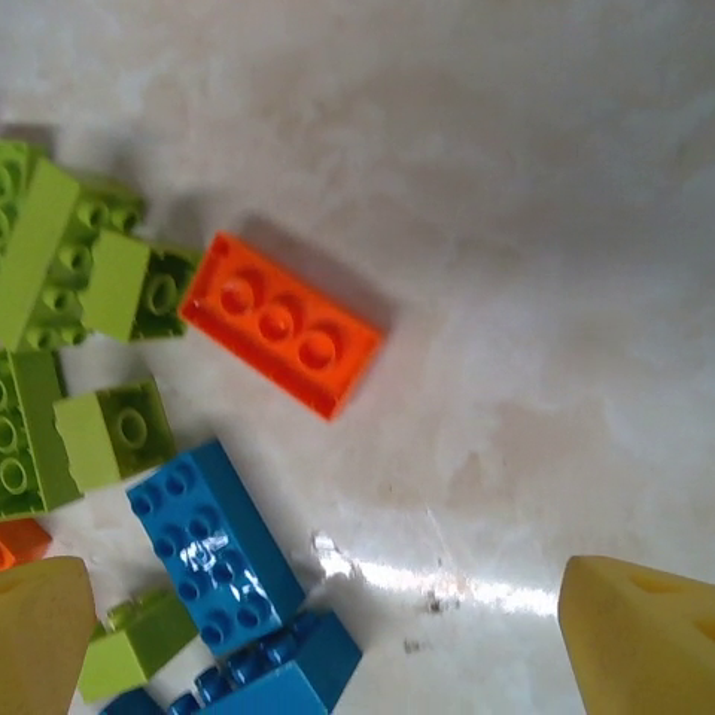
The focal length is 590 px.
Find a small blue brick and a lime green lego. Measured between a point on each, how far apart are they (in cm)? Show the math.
Small blue brick: pixel (240, 592), depth ≈ 19.0 cm
Lime green lego: pixel (148, 629), depth ≈ 20.2 cm
Gap across the image ≈ 3.8 cm
Depth gap = 20.2 − 19.0 = 1.2 cm
Distance = √(gap across the image² + depth gap²) = √(3.8² + 1.2²) = 4.0 cm
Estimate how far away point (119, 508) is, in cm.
22.9
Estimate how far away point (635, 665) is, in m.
0.073
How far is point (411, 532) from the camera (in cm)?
18.6
